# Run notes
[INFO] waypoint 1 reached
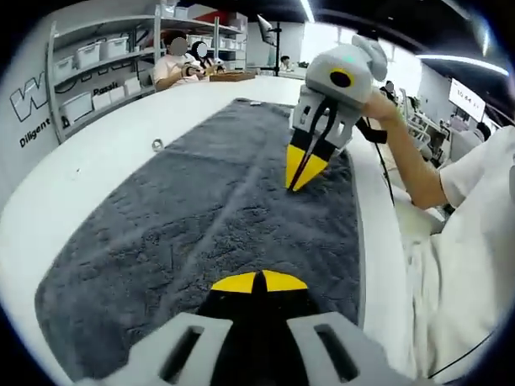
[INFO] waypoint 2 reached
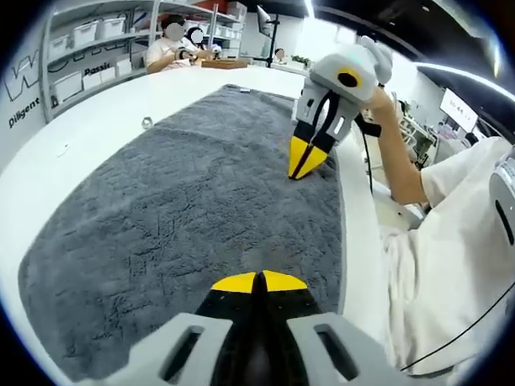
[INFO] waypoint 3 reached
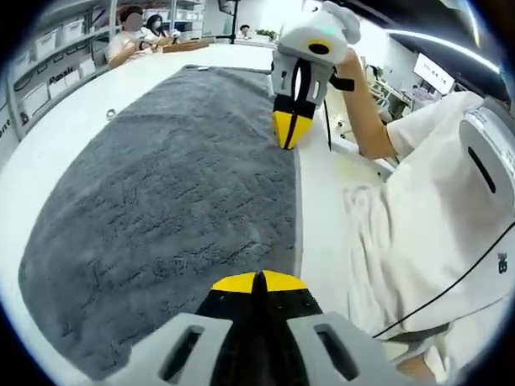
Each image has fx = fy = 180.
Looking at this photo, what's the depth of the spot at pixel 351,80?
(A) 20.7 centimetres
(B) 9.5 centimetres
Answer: (A)
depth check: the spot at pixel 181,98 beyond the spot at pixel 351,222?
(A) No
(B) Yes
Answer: (B)
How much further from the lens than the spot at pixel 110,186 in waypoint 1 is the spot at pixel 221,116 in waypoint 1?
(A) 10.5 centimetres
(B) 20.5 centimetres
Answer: (B)
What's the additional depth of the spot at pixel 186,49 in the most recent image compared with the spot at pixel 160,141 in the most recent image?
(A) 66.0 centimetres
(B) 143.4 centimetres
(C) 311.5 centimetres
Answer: (A)
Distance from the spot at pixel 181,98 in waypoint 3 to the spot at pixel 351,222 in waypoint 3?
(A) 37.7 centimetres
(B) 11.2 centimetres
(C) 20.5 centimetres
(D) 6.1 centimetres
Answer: (A)
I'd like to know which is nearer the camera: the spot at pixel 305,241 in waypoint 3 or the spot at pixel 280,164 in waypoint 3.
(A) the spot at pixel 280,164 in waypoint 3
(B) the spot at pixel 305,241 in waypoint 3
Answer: (B)
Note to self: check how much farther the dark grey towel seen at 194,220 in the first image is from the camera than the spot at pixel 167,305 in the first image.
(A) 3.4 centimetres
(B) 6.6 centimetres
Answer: (B)
